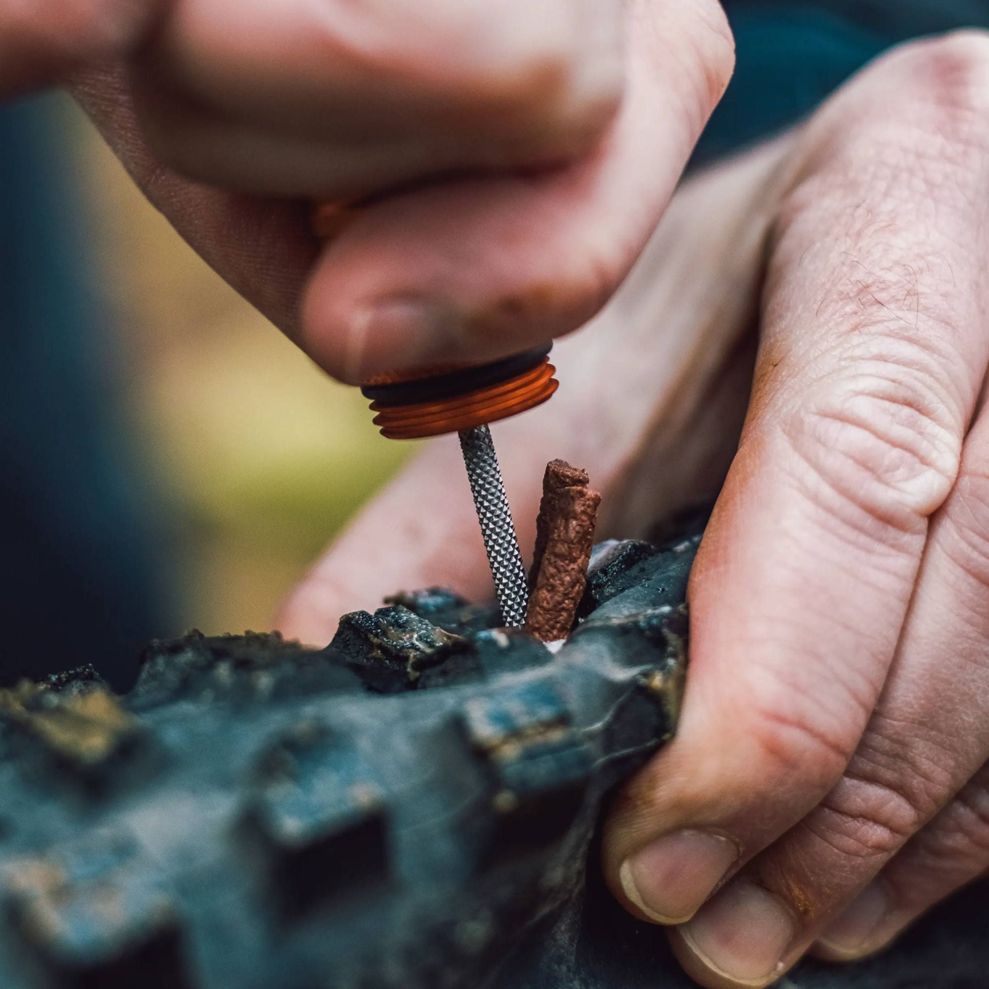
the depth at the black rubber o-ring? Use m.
That's 0.160 m.

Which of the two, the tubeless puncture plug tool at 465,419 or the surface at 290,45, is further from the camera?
The tubeless puncture plug tool at 465,419.

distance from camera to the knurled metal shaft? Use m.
Maybe 0.182 m.

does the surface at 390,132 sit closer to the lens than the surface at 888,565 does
Yes.

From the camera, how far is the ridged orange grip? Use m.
The depth is 0.161 m.

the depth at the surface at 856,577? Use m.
That's 0.174 m.

